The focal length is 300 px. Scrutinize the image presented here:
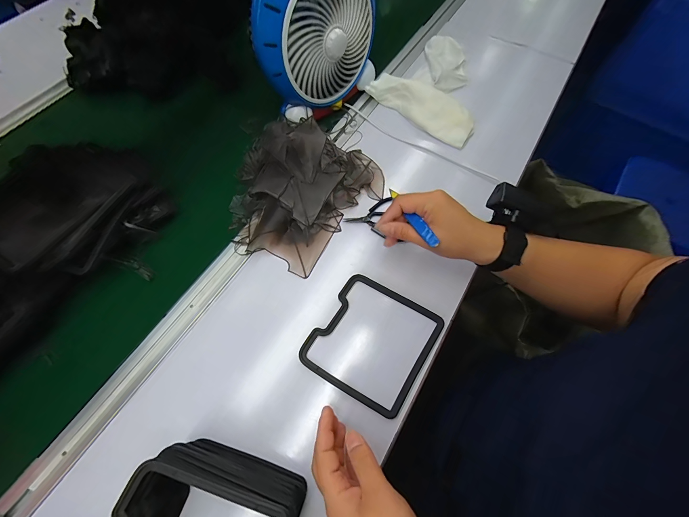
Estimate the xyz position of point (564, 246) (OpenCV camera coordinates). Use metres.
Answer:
(0.264, -0.015, 0.355)

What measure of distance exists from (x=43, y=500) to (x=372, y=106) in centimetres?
73.9

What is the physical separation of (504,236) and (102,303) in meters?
0.641

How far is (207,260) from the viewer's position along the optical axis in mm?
610

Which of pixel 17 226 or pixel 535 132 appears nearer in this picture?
pixel 17 226

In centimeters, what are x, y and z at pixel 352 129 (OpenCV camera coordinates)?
(1.5, -24.1, 55.2)

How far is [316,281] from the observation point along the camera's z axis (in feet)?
1.430

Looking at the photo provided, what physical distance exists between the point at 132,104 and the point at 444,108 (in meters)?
0.601

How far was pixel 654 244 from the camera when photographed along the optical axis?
0.629m

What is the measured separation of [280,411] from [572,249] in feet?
1.333

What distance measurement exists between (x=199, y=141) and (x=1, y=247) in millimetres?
367

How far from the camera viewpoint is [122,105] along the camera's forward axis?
58.6 cm

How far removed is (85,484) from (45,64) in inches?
32.20

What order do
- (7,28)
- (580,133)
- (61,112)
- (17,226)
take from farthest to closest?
(580,133)
(7,28)
(61,112)
(17,226)

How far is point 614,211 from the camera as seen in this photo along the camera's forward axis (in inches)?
27.13

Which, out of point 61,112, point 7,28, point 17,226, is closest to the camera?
point 17,226

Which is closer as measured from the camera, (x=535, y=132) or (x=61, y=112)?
(x=61, y=112)

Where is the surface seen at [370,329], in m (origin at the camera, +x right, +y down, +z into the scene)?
(0.036, 0.097, 0.406)

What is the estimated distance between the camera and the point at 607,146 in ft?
3.932

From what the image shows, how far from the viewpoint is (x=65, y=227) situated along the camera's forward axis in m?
0.391

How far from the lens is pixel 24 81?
2.031ft

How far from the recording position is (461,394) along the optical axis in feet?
1.228

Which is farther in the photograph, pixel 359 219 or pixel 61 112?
pixel 61 112
